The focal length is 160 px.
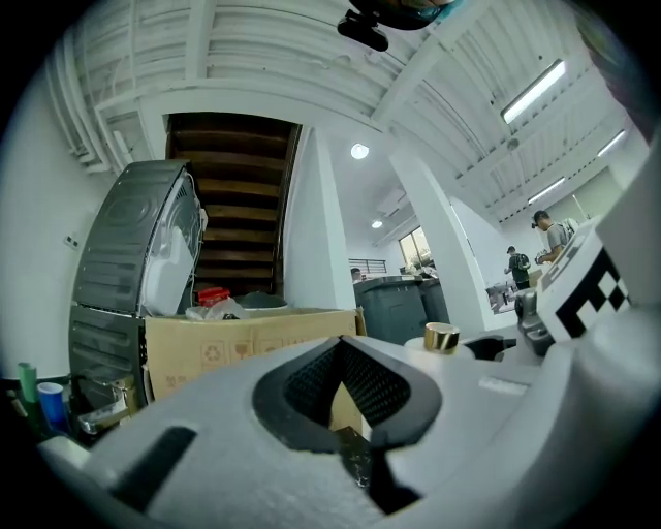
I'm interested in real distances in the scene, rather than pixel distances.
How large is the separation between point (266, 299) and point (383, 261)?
22.356 ft

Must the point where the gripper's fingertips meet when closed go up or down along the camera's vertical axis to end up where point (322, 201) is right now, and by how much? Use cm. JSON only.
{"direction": "up", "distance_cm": 37.7}

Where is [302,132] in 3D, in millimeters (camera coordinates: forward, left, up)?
(1341, 350, 1355)

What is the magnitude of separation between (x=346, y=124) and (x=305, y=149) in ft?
1.553

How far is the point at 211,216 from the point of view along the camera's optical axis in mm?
1334

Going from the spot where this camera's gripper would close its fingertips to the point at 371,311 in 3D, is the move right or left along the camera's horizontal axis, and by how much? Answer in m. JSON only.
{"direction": "right", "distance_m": 0.190}

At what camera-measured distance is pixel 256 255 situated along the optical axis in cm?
181.1

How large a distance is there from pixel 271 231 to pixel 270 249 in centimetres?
24.7

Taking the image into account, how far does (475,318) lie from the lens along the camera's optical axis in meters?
0.748

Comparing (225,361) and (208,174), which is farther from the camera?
(208,174)

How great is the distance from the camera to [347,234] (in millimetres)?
7002

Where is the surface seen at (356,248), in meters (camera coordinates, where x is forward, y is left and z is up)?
(7.451, -1.030, 0.652)

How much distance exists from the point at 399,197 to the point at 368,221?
5.505ft

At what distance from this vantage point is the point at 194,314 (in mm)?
401

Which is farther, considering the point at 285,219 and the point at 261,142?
the point at 285,219

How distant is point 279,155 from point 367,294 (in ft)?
4.998

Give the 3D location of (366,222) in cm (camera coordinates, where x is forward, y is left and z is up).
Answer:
(666.4, -134.4, 172.9)

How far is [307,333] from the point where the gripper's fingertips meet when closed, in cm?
25.4

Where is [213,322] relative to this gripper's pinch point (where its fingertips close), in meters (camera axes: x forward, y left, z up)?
(0.143, 0.252, -0.068)

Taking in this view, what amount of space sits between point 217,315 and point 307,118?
1490mm

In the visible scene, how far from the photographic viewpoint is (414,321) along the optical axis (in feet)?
2.834

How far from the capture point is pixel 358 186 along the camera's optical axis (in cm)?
478.7

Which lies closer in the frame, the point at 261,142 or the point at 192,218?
the point at 192,218

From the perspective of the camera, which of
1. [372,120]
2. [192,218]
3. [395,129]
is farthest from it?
[395,129]

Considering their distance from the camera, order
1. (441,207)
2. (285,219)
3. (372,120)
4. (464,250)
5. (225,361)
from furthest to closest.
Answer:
(285,219)
(372,120)
(441,207)
(464,250)
(225,361)

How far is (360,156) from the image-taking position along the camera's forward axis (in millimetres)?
3665

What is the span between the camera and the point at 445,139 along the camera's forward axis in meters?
1.409
